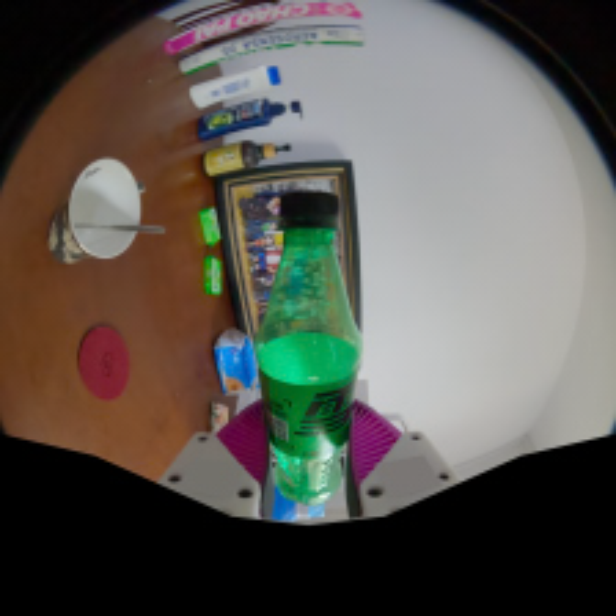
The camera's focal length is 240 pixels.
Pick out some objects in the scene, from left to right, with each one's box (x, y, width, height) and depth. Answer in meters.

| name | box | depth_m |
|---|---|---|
| dark blue pump bottle | [198, 99, 88, 41] | 0.380 |
| small green box | [201, 206, 19, 42] | 0.484 |
| small green box | [204, 256, 19, 38] | 0.497 |
| blue snack package | [214, 330, 44, 63] | 0.519 |
| framed picture | [217, 160, 143, 178] | 0.558 |

